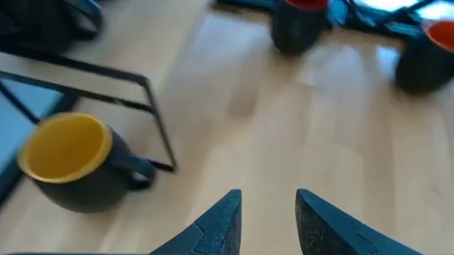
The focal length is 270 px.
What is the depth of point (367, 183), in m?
0.399
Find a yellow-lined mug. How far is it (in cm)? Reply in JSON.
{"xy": [78, 161], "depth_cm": 33.3}
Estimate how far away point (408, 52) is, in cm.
45.7
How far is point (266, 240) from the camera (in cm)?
34.8
